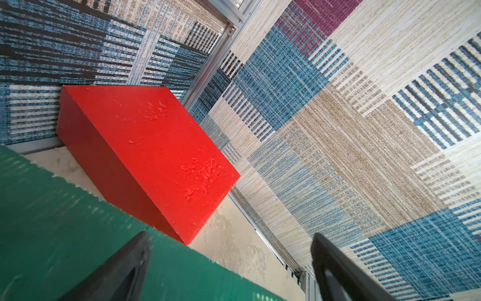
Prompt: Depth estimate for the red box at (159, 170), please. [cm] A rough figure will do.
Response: About 31 cm.

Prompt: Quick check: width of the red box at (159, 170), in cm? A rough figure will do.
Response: About 32 cm.

